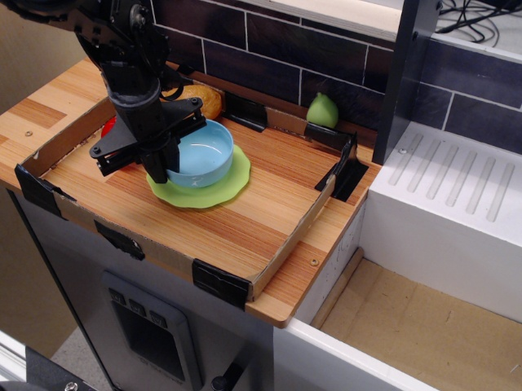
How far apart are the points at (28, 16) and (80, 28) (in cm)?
2.8
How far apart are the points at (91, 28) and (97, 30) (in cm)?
0.4
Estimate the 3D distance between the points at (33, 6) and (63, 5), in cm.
1.5
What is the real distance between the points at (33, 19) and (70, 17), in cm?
3.0
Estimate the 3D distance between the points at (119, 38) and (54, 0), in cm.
6.3
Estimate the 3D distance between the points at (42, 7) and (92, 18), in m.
0.037
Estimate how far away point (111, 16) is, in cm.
28.9
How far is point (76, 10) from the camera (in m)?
0.265
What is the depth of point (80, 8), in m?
0.268
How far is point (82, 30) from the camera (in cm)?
29.7
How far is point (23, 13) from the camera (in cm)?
27.8
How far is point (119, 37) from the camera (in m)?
0.305
